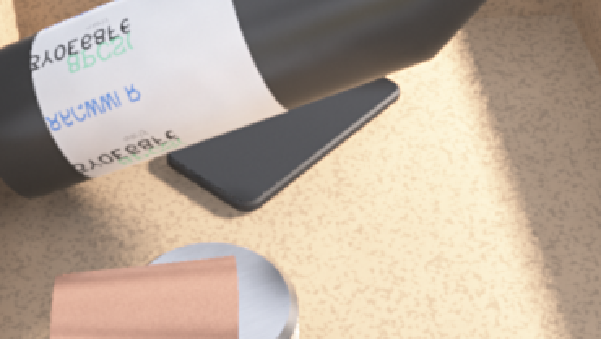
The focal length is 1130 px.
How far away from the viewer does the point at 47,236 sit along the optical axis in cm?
62.4

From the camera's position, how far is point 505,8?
0.78 m

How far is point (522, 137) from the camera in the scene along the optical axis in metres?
0.69

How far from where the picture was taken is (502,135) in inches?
27.26

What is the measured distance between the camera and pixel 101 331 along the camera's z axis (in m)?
0.46

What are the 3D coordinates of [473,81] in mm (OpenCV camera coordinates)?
(108, -56, 730)

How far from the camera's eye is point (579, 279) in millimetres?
609

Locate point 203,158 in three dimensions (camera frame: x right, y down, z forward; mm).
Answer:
(-56, -6, 661)

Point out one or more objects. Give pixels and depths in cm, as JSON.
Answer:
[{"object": "cup", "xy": [150, 334], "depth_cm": 45.6}, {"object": "bottle", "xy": [247, 36], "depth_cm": 55.3}, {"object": "phone", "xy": [280, 145], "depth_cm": 67.1}]

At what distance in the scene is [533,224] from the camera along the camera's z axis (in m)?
0.64

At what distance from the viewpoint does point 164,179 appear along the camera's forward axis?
0.66 metres
